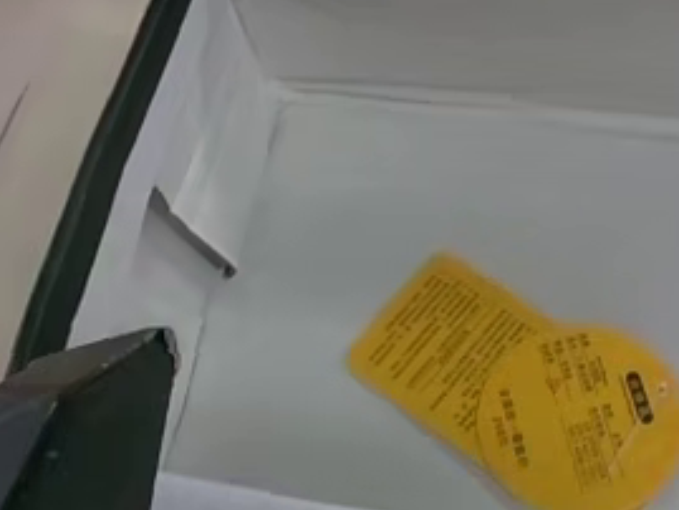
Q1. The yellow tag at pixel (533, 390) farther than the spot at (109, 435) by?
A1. roughly 5.0 inches

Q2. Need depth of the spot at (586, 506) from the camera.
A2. roughly 7.8 inches

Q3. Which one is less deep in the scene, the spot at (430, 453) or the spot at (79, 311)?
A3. the spot at (79, 311)

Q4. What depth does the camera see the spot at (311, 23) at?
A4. roughly 9.7 inches

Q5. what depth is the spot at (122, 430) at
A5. roughly 3.5 inches

